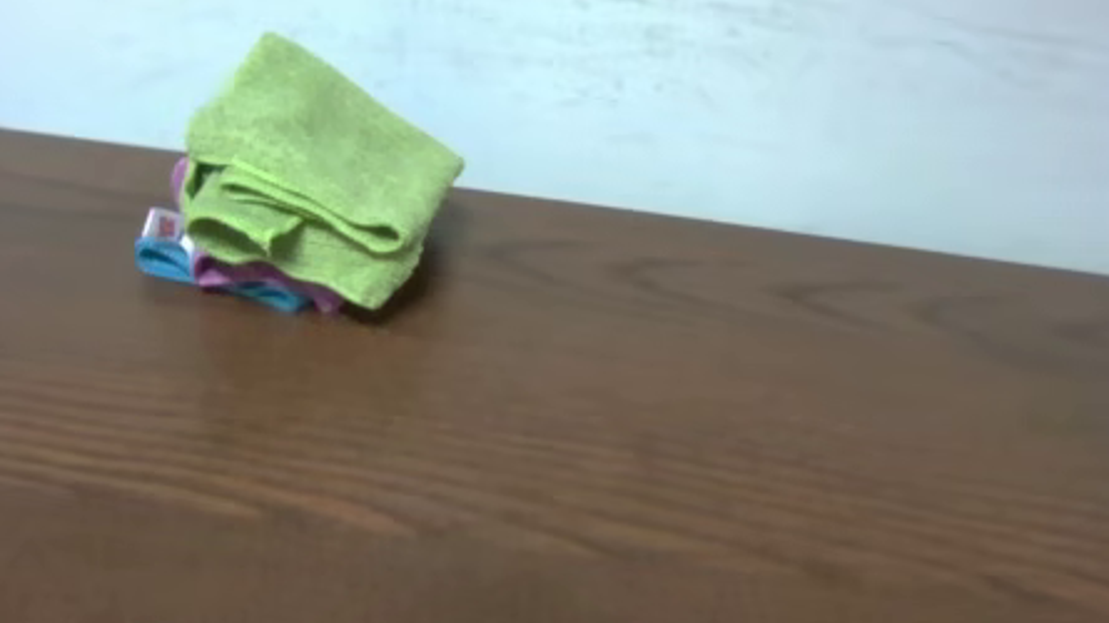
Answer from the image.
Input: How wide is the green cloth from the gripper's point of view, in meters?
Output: Roughly 0.134 m.
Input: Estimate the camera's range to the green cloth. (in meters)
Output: Roughly 0.412 m.
